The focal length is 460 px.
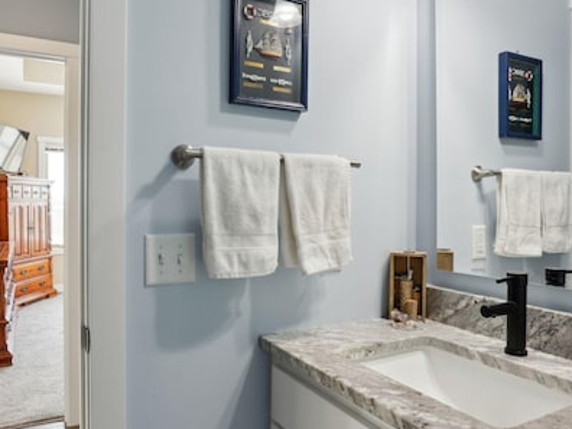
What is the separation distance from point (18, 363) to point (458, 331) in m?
3.47

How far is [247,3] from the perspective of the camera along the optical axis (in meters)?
1.26

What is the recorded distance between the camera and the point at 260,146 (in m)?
1.30

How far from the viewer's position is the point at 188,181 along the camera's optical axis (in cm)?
120

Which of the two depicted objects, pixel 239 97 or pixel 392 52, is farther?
pixel 392 52

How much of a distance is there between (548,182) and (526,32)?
0.43 m

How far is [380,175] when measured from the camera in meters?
1.52

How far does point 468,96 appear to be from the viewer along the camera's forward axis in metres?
1.46

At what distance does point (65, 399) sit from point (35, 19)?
7.09ft

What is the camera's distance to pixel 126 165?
3.63 ft

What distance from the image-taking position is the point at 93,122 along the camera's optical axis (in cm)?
106

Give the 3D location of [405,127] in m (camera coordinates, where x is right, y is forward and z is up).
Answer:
(0.40, 1.57, 0.29)

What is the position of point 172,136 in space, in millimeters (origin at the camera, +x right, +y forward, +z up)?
(-292, 1180, 200)

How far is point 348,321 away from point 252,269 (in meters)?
0.45

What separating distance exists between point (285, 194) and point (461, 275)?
651mm

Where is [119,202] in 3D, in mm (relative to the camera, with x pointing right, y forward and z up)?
(-400, 1093, 28)

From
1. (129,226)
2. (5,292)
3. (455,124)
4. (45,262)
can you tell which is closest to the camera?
(129,226)

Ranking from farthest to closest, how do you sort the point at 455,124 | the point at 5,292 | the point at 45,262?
the point at 45,262
the point at 5,292
the point at 455,124

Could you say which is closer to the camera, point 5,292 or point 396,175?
point 396,175

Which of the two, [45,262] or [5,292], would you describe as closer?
[5,292]

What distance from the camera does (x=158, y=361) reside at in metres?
1.15

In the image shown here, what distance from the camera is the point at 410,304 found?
147cm

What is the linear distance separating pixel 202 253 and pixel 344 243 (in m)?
0.40
